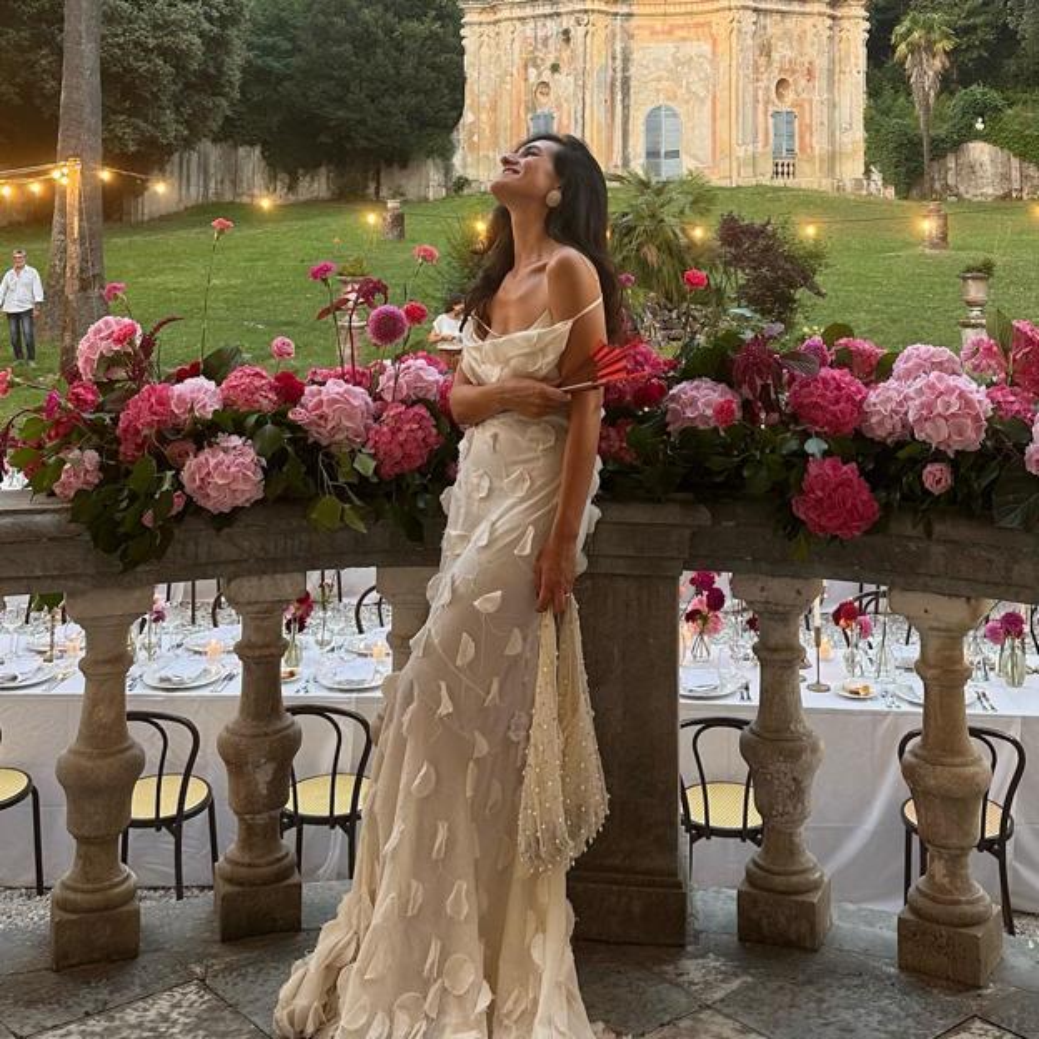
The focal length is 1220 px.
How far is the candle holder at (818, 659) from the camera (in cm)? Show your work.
Edges: (819, 625), (819, 692)
True span ≈ 26.4 cm
Apparent span = 692 - 625 = 67 px
Depth = focal length × true span / apparent span = 1220 × 26.4 / 67 = 480.7 cm
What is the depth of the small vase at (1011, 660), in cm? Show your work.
Edges: (1013, 638), (1013, 688)
True span ≈ 19.2 cm
Apparent span = 688 - 638 = 50 px
Depth = focal length × true span / apparent span = 1220 × 19.2 / 50 = 468.5 cm
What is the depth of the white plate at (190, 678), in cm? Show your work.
Edges: (142, 683), (227, 671)
True span ≈ 34.0 cm
Apparent span = √((227 - 142)² + (683 - 671)²) = 86 px
Depth = focal length × true span / apparent span = 1220 × 34.0 / 86 = 482.3 cm
